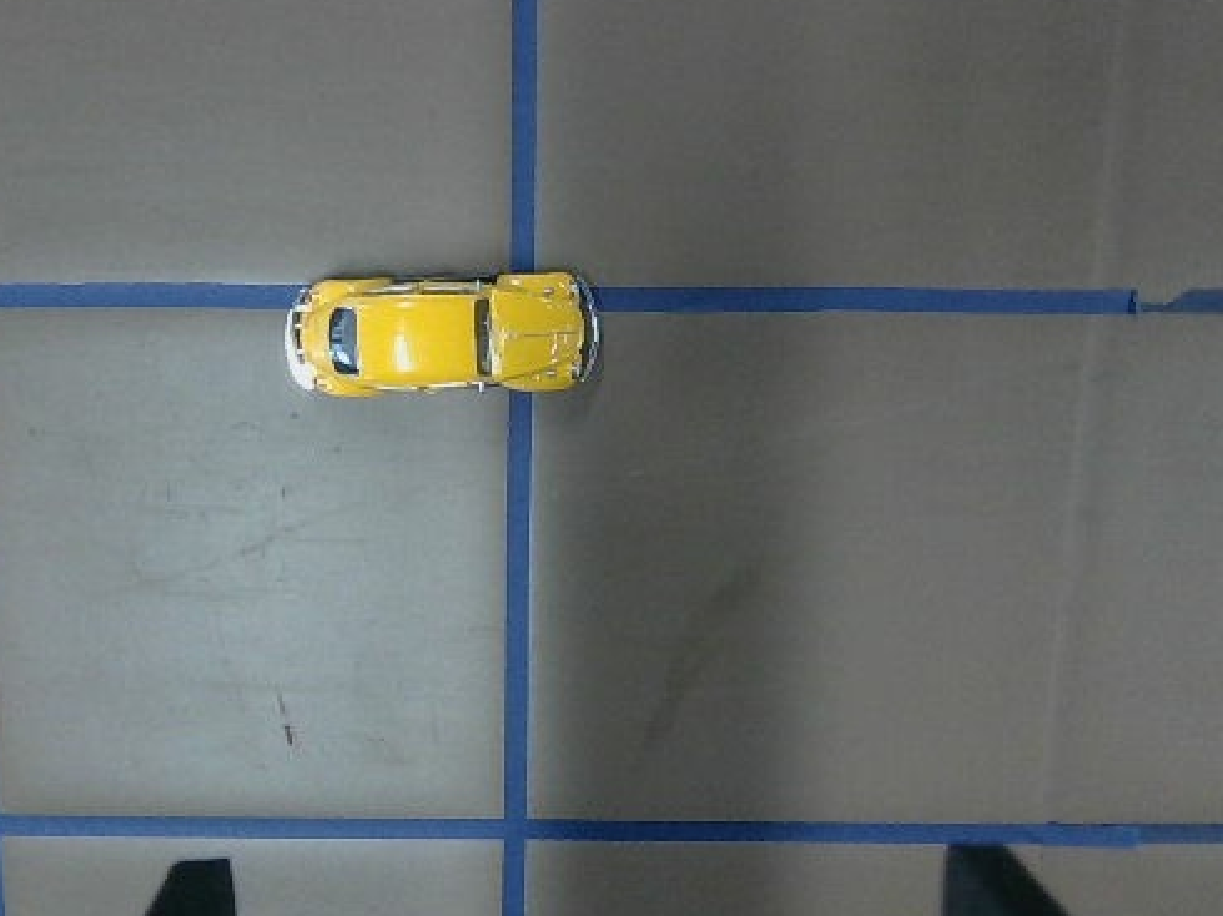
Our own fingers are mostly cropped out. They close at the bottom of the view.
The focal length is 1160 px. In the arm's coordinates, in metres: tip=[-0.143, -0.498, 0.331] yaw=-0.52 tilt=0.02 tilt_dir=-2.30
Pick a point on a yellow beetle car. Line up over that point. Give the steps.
Yellow beetle car: at (510, 330)
Where the gripper would land: (529, 495)
Offset right in the image ≈ -0.007 m
Offset up in the image ≈ 0.071 m
Image right, in the arm's axes = (cos(yaw), sin(yaw)) = (cos(-0.52), sin(-0.52)) = (0.868, -0.497)
Image up, in the arm's axes = (-sin(yaw), cos(yaw)) = (0.497, 0.868)
Move = offset right × image right + offset up × image up = -0.007 × (0.868, -0.497) + 0.071 × (0.497, 0.868) = (0.029, 0.065) m
Target = tip + move = (-0.143, -0.498) + (0.029, 0.065) = (-0.114, -0.433) m
Length of the move = √(0.029² + 0.065²) = 0.071 m
Lined up to begin with (within 0.02 m)? 0.071 ≥ 0.02, so no
